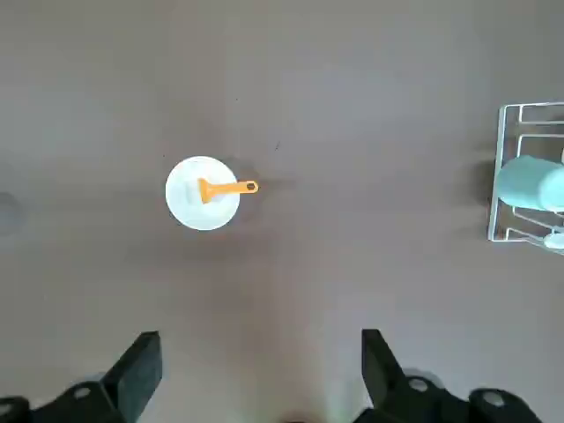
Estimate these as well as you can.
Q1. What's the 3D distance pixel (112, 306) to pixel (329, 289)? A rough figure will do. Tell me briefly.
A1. Approximately 16 inches.

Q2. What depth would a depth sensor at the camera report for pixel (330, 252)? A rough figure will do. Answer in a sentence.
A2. The depth is 24 inches.

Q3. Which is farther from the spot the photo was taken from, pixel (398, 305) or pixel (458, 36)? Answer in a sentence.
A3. I'd go with pixel (398, 305).

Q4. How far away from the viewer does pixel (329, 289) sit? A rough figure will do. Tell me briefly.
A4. About 25 inches.

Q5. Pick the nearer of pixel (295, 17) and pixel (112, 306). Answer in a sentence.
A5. The closer one is pixel (295, 17).

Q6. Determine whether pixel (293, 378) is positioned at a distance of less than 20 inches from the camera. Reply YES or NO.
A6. NO

